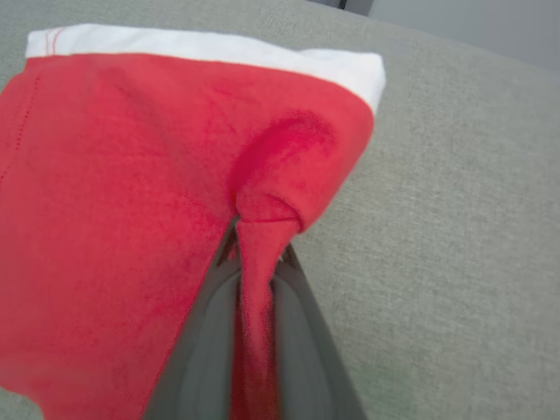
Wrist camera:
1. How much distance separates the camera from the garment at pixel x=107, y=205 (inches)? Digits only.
4.9
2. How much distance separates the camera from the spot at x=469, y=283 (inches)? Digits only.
6.0
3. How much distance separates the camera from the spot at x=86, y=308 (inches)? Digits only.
4.8
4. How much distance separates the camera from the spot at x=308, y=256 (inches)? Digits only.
5.8
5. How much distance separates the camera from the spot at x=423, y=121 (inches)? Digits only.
7.2
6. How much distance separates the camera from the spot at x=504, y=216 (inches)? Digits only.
6.5
